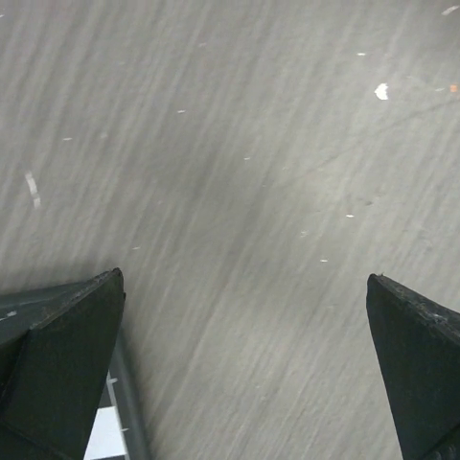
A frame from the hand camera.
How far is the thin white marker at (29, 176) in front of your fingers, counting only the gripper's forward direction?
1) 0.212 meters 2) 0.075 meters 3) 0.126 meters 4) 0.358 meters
3
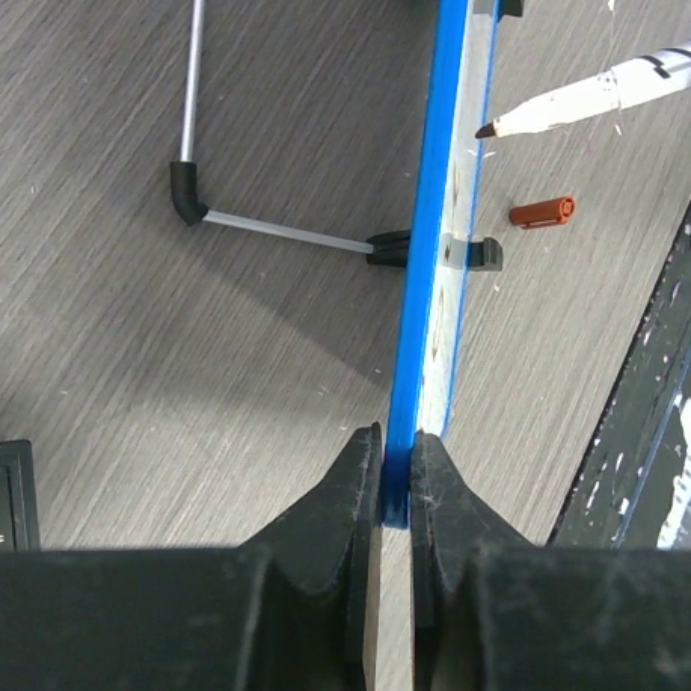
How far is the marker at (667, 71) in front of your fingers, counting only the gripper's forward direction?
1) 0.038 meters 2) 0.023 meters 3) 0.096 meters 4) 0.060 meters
4
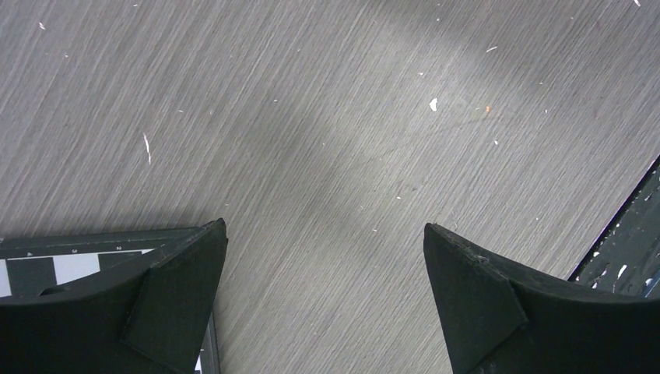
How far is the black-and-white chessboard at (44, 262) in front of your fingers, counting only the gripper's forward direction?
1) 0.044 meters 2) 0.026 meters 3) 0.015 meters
1
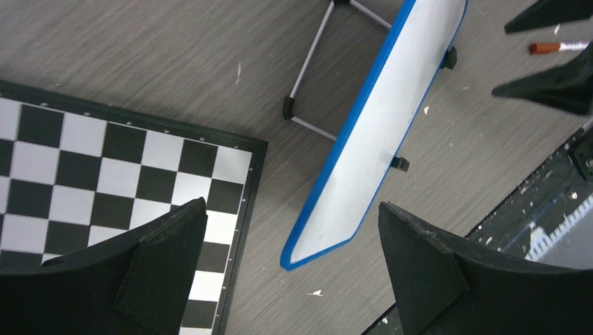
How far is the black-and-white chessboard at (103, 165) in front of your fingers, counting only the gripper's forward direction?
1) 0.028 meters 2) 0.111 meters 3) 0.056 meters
2
